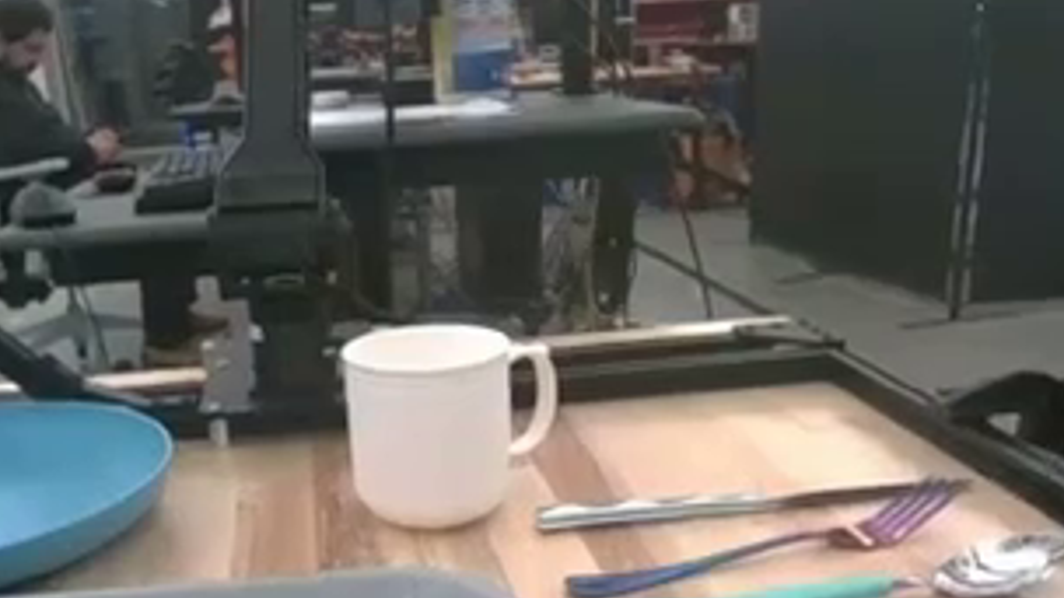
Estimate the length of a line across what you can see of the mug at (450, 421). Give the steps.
Physical span ≈ 10.9 cm
Edge pixels: (445, 327), (457, 526)
Span in the image = sqrt((457 - 445)^2 + (526 - 327)^2) = 199 px
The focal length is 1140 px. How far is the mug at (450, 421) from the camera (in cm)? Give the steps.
Depth = focal length * physical span / span in the image = 1140 * 10.9 / 199 = 62.4 cm
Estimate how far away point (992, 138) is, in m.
3.912
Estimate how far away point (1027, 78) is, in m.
3.820
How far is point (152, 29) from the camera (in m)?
4.271
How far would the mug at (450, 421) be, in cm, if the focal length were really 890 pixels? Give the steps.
Depth = focal length * physical span / span in the image = 890 * 10.9 / 199 = 48.7 cm
